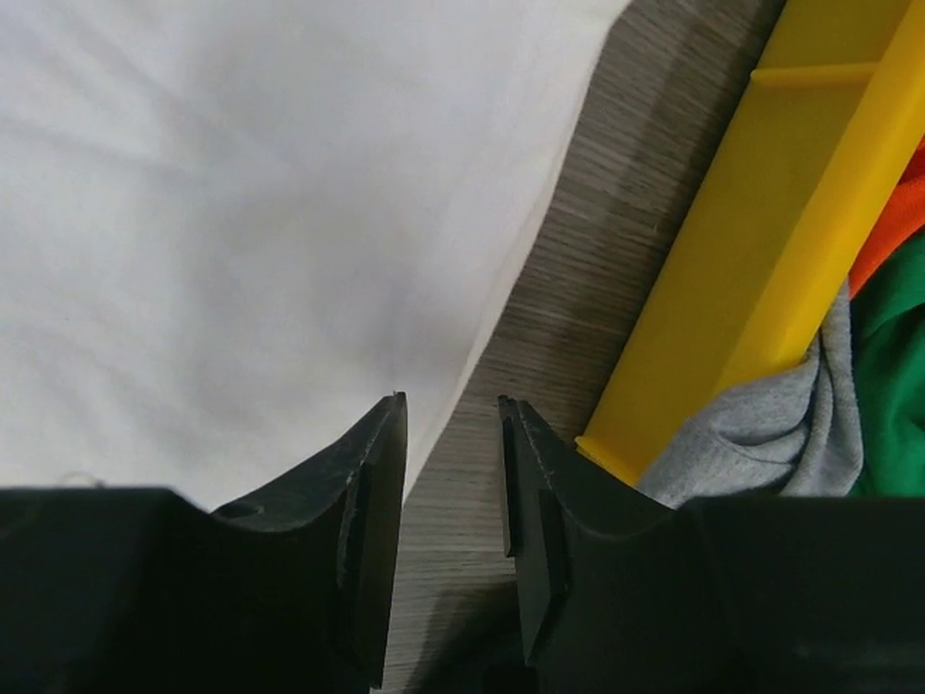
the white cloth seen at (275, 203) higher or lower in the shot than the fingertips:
higher
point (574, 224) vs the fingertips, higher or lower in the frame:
higher
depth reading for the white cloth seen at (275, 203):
13.7 centimetres
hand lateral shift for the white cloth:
left 4.3 centimetres
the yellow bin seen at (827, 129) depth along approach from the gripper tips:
5.2 centimetres
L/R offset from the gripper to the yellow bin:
right 9.5 centimetres
